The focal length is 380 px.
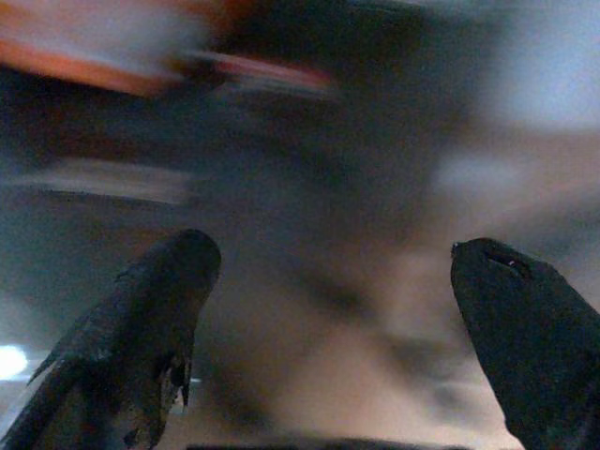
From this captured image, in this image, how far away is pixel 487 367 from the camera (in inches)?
3.28

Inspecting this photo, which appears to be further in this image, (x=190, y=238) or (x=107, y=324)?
(x=190, y=238)

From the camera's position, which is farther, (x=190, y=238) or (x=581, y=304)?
(x=190, y=238)

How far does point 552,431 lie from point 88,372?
0.076 m

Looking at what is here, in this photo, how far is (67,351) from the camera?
5.9 centimetres

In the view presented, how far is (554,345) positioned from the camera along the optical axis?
0.209ft

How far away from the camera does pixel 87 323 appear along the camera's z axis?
0.209 feet

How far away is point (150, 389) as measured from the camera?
0.065 m

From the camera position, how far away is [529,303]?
0.071 m

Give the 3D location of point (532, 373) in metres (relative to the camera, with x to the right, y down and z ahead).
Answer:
(0.042, 0.027, 0.069)

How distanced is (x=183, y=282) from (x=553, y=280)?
0.074 metres

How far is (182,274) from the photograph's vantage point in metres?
0.079

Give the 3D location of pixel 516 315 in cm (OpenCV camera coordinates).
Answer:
(4.1, 1.7, 7.3)

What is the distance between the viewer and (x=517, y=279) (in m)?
0.077

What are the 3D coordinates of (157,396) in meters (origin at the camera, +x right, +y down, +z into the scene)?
(-0.026, 0.030, 0.067)

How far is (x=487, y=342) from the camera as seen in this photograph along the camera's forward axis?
0.272 ft

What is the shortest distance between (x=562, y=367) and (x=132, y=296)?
7.3 centimetres
